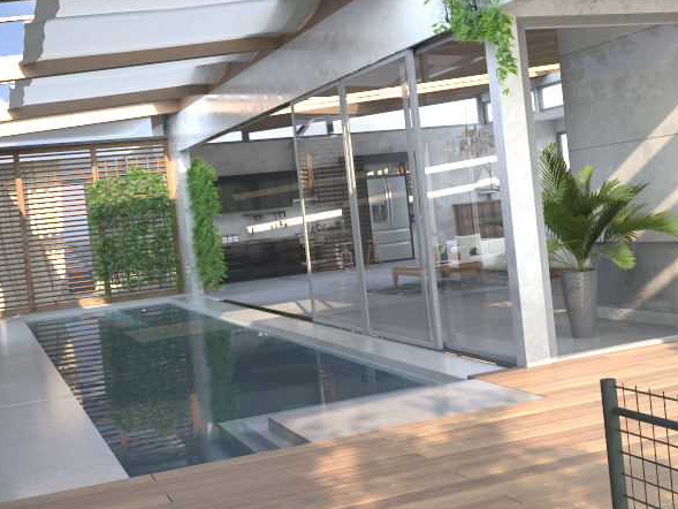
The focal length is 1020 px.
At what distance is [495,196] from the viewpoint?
8.05m

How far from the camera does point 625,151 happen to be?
26.4 feet

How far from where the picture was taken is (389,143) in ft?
32.0

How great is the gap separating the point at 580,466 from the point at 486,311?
3606mm

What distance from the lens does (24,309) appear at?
19.5m

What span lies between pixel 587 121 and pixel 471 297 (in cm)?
180

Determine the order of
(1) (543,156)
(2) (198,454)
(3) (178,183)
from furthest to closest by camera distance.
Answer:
(3) (178,183) → (1) (543,156) → (2) (198,454)

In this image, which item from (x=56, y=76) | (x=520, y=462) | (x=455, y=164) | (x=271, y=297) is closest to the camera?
(x=520, y=462)

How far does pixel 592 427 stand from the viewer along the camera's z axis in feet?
18.4

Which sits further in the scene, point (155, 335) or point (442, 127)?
point (155, 335)

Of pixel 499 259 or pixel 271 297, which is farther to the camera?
pixel 271 297

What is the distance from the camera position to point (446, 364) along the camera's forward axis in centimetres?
843

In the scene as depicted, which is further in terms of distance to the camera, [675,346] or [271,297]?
[271,297]

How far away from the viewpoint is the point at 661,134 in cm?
816

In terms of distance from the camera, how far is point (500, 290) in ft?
26.8

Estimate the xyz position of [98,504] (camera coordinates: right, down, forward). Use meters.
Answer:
(-1.19, 1.24, 5.19)

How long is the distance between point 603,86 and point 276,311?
7.46 m

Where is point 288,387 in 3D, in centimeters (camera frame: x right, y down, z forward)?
(-42, 110, 852)

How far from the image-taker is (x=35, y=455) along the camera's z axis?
260 inches

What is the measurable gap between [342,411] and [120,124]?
46.8ft

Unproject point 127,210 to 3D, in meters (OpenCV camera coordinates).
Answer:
(-4.08, -0.86, 19.91)

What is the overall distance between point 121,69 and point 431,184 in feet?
18.6

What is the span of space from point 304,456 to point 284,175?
1708 cm
